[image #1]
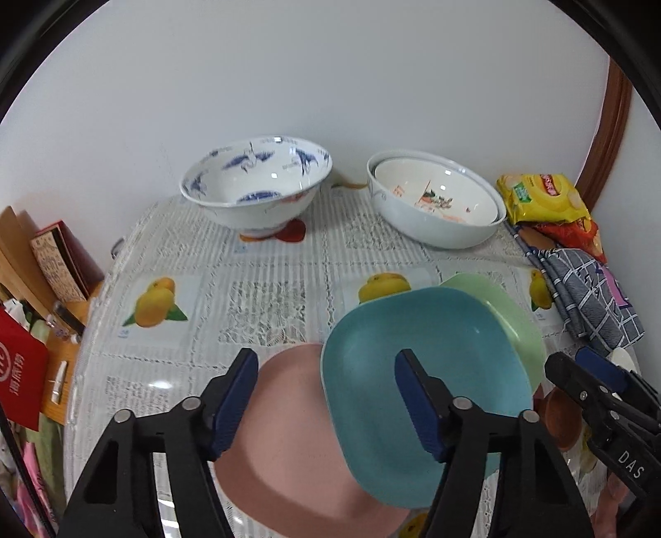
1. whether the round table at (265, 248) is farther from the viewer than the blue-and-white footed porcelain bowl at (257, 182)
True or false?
False
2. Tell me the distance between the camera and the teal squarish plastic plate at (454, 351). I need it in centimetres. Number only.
17.0
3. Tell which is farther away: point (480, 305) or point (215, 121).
point (215, 121)
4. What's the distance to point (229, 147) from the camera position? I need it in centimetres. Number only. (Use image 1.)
29.8
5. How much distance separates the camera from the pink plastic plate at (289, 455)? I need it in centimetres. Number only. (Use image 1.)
15.5
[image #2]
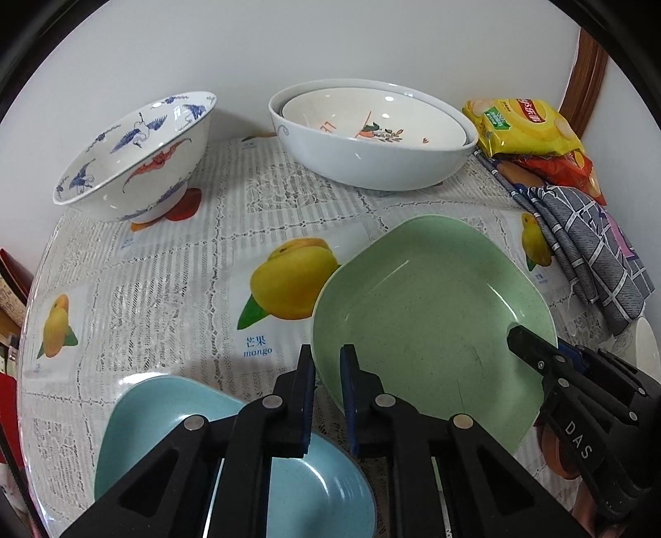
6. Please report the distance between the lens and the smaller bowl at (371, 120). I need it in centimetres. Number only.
25.3
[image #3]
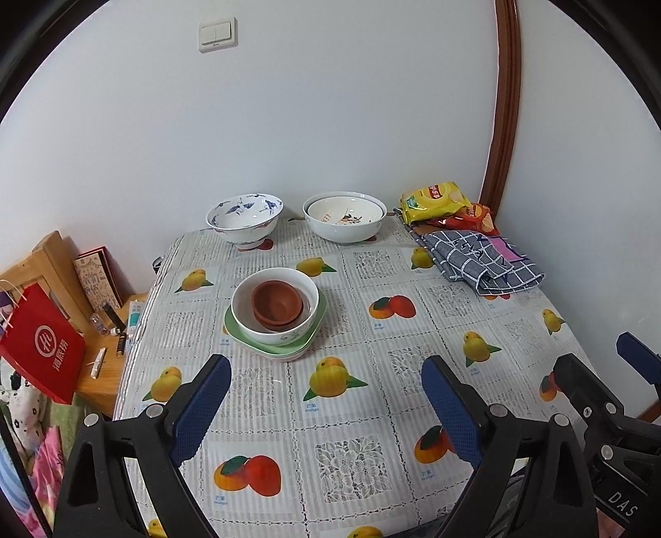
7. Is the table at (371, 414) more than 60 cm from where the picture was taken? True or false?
False
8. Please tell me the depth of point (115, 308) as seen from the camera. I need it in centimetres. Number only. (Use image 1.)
22.1
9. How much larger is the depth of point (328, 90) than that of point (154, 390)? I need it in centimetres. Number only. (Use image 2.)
13.0
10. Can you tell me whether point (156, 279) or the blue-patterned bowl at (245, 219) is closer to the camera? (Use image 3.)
point (156, 279)
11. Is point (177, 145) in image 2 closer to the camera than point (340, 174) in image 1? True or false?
True
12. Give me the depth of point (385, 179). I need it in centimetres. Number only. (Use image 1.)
33.0
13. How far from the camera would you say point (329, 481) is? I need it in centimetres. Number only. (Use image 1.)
14.4
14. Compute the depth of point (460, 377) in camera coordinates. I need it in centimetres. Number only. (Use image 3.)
32.0
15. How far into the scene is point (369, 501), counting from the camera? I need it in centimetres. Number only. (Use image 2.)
7.3
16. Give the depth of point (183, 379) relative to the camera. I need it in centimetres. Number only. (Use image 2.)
9.7
